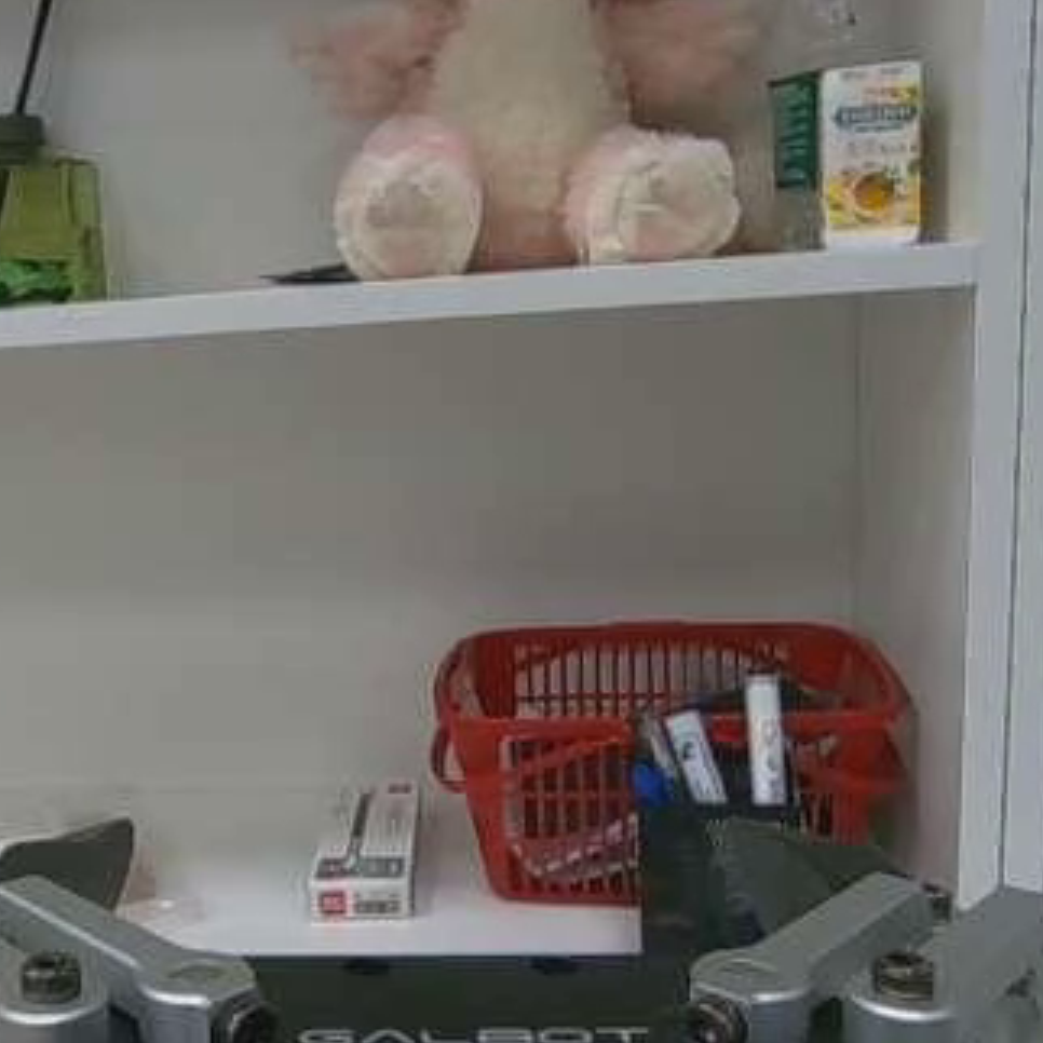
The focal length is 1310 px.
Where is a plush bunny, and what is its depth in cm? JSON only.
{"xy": [545, 30], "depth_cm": 68.0}
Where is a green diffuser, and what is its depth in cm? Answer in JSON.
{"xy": [21, 212], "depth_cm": 82.7}
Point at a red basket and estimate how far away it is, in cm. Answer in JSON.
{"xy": [539, 795], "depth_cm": 71.0}
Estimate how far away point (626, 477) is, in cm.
84.4
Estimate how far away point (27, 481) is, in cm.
90.8
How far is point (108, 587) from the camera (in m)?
0.918
